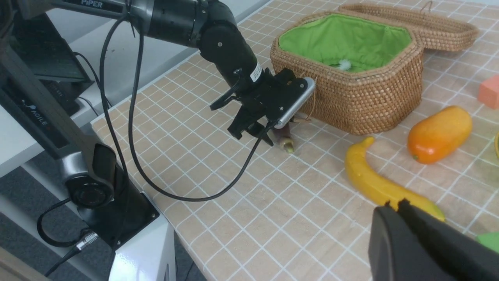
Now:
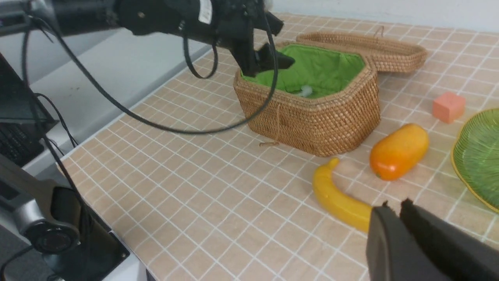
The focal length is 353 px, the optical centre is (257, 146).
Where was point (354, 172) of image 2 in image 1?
[390, 153]
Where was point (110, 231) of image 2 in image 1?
[141, 191]
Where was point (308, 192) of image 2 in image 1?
[339, 170]
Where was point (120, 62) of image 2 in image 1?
hidden
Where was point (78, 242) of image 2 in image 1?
[112, 199]
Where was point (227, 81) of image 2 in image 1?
[262, 51]
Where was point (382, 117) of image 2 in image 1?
[423, 97]
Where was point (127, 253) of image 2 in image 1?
[156, 214]
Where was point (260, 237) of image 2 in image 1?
[287, 209]
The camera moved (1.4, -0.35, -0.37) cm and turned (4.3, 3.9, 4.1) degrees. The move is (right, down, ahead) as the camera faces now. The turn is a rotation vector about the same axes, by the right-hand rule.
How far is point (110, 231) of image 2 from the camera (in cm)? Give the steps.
Match in image 1: (141, 191)
Lens distortion: small
Without the rotation = (141, 191) rotated by (-4.3, -3.9, -4.1) degrees = (117, 229)
Parallax in x = 117 - 110 = 7 px, too small to triangulate
Depth ≈ 67.4 cm
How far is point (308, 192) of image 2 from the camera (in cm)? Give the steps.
Match in image 1: (339, 170)
Lens distortion: small
Without the rotation = (339, 170) rotated by (-4.3, -3.9, -4.1) degrees = (317, 191)
Parallax in x = 317 - 308 = 9 px, too small to triangulate
Depth ≈ 59.6 cm
